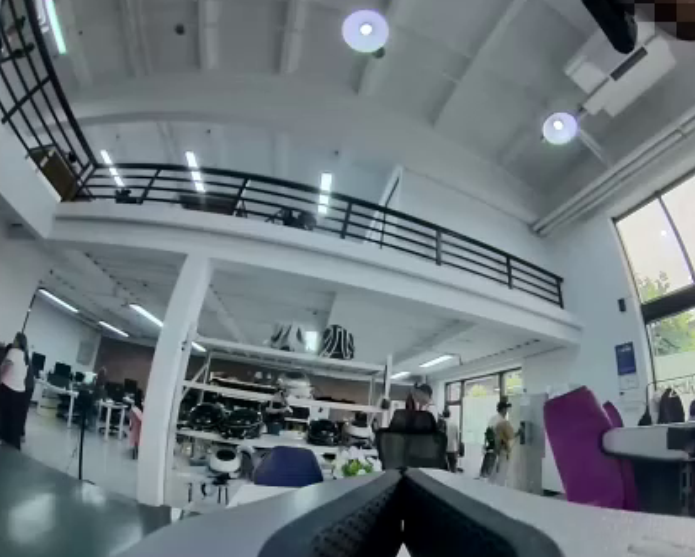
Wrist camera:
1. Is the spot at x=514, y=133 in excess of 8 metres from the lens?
nope
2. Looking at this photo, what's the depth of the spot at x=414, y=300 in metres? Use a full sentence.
In camera coordinates, the spot at x=414, y=300 has a depth of 2.69 metres.
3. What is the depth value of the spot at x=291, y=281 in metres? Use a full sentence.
Measured from the camera, the spot at x=291, y=281 is 2.76 metres away.
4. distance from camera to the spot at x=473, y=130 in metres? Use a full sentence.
From where the picture was taken, the spot at x=473, y=130 is about 4.06 metres away.
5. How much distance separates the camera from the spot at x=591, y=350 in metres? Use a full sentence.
From the viewpoint of this photo, the spot at x=591, y=350 is 2.64 metres away.
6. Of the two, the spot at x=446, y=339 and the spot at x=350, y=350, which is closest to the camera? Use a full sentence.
Of the spot at x=350, y=350 and the spot at x=446, y=339, the one nearer the lens is the spot at x=350, y=350.
